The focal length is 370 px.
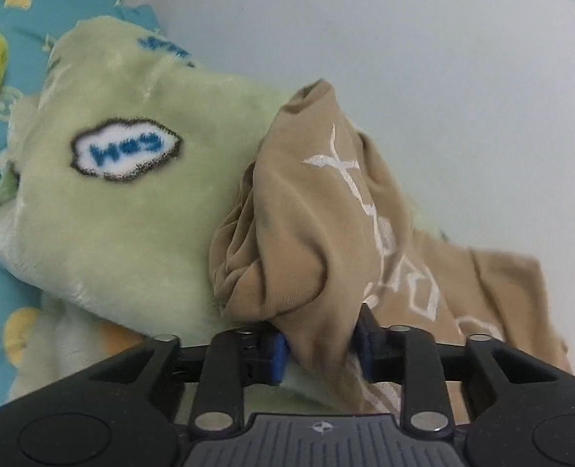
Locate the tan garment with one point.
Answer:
(319,217)

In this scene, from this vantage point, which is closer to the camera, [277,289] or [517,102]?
[277,289]

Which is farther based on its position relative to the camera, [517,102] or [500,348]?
[517,102]

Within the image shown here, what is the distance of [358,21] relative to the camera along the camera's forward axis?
54.5 centimetres

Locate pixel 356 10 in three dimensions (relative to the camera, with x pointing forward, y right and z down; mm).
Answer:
(547, 113, -389)

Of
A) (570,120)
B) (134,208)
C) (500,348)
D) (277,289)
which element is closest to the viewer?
(500,348)

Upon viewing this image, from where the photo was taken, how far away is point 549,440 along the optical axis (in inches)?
1.73

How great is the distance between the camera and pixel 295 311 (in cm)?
11.9

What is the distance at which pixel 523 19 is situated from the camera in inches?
15.23

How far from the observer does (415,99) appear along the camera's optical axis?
0.491 m

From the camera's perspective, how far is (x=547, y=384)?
60 millimetres

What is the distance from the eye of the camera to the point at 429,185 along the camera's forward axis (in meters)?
0.478

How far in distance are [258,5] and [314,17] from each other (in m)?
0.169

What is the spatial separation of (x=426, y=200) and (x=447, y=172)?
49 millimetres

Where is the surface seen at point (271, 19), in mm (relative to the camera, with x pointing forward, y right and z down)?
(657, -41, -434)

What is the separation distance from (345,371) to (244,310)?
0.042 m

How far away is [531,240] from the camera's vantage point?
1.293 feet

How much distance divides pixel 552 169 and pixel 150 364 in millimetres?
489
